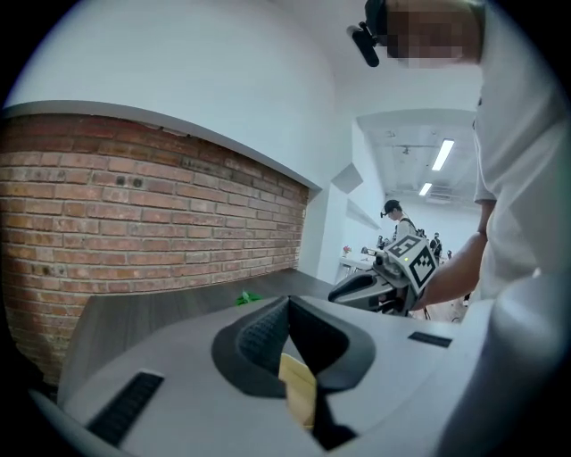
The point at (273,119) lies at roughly 57.5 cm from the camera.
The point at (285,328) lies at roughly 9.4 cm from the camera.
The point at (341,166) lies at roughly 90.2 cm from the camera.
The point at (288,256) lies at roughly 103.8 cm from the camera.
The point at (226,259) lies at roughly 66.5 cm from the camera.
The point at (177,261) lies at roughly 49.1 cm from the camera.
